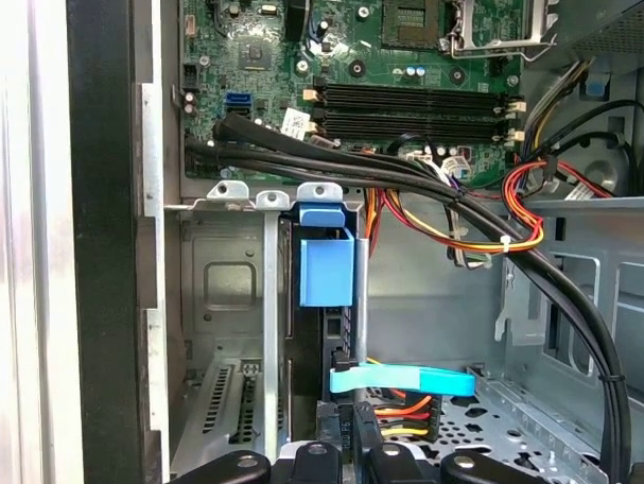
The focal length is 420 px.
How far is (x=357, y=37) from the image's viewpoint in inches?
11.67

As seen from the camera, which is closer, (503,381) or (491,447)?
(491,447)

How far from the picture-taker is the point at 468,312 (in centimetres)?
34.2

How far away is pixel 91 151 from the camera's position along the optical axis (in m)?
0.13

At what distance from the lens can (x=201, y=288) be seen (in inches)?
12.13

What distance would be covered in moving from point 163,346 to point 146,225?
0.04 metres

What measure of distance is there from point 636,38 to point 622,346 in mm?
199

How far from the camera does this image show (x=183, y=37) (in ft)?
0.92

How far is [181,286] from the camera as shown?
304 millimetres

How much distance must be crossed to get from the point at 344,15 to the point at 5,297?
0.31 metres

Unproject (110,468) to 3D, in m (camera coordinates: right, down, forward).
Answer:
(-0.072, 0.078, 0.141)

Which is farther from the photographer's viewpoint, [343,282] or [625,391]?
[625,391]

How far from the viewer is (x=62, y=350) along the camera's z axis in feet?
0.99

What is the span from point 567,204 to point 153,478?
0.26m

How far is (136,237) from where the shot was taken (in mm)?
139

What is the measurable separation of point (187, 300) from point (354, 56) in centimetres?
21.2

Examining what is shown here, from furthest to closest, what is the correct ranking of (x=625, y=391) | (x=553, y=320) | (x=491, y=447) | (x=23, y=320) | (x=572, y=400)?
(x=553, y=320), (x=23, y=320), (x=572, y=400), (x=491, y=447), (x=625, y=391)

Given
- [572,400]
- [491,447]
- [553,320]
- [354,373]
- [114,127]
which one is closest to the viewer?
[114,127]

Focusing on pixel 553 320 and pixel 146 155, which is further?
pixel 553 320

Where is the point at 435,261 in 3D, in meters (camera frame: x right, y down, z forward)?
(0.091, 0.016, 0.336)

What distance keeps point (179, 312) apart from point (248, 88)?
0.538ft

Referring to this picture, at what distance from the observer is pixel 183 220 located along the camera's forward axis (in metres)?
0.30

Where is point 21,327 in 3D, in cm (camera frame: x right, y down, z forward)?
(-21.7, 6.2, 29.9)
